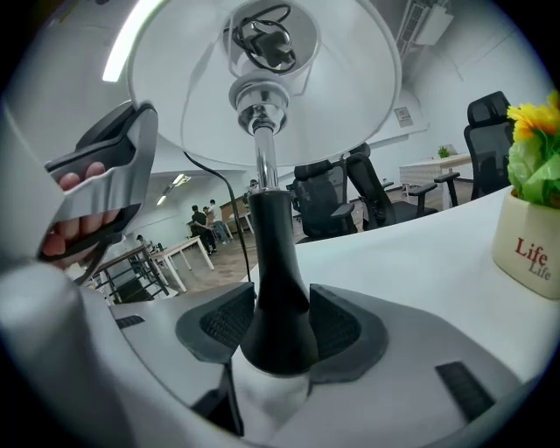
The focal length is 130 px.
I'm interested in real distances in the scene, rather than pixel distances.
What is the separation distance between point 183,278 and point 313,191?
125.22 inches

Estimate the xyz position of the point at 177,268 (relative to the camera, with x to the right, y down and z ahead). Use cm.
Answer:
(-319.6, 147.5, 334.4)

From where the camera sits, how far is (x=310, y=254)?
0.297m

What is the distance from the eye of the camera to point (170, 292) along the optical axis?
5.742 feet

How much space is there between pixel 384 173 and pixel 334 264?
405.3 centimetres

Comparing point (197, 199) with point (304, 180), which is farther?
point (197, 199)

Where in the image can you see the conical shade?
(350, 80)

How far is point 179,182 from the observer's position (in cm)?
439.8

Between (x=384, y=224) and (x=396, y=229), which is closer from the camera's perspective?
(x=396, y=229)

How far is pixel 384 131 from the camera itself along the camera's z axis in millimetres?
2532

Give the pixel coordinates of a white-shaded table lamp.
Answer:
(263, 97)

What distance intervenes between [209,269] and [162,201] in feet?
13.544

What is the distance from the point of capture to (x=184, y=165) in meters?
2.514

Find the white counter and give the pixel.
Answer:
(411, 255)

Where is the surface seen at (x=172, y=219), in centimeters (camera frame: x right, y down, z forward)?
(-450.1, -4.8, 462.6)

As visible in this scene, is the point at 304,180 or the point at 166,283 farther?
the point at 166,283

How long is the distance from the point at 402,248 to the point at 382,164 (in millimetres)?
4009

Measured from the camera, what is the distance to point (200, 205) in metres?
4.957

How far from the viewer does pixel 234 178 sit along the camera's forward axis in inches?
175.91

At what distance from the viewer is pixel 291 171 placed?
3.987 meters
